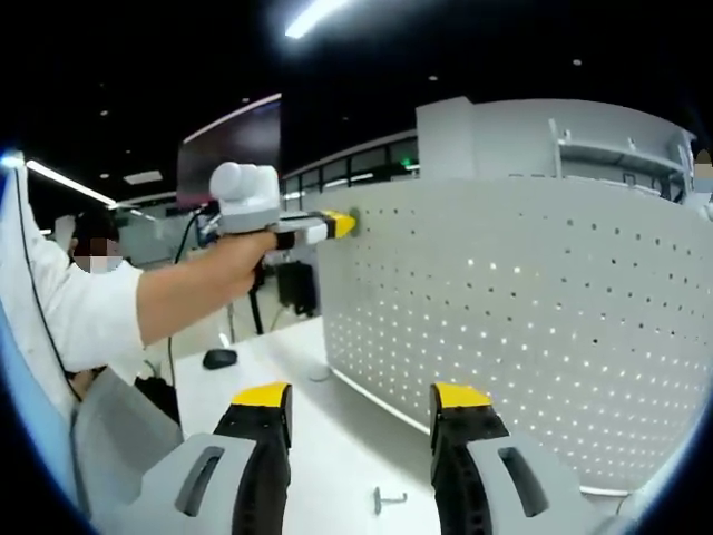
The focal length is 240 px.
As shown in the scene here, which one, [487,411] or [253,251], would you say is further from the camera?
[253,251]

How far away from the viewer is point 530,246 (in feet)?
0.573

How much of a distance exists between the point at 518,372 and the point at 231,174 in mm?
358

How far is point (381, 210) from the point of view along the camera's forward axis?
303mm

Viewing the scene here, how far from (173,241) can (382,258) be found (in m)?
5.345

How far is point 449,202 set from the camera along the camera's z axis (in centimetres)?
23.0

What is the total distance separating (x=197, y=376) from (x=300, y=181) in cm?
556.4

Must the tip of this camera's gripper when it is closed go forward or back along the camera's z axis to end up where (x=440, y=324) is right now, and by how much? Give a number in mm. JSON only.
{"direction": "forward", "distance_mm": 140}

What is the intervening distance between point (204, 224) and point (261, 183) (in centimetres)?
471.7

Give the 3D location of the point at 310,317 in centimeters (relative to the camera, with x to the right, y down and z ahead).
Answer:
(-58.3, 49.2, 266.7)

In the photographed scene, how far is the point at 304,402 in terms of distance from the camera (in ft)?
1.277

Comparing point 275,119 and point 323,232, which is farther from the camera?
point 275,119

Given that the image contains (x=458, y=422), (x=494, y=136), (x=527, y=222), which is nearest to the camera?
(x=458, y=422)

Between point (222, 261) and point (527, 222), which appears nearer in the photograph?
point (527, 222)

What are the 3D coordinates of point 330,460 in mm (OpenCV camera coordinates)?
(-44, 271, 263)

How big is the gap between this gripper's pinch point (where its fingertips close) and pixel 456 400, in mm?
53

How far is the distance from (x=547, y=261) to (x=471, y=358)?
0.139 meters

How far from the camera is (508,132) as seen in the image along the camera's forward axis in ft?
6.358

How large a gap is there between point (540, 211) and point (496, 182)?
0.052 metres

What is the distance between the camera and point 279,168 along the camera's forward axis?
624 millimetres

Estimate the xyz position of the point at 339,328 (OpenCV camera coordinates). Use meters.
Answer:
(-0.040, 0.100, 0.434)

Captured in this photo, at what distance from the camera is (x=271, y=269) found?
420.4cm

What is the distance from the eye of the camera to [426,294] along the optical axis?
10.88 inches

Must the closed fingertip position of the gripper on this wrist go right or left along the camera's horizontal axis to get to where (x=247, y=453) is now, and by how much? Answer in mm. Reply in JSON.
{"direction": "left", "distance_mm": 46}

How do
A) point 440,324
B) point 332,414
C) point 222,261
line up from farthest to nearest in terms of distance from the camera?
point 332,414
point 440,324
point 222,261

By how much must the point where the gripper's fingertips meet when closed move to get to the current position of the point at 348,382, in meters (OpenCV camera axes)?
(-0.037, 0.167, 0.321)

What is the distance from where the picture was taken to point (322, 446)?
0.290 meters
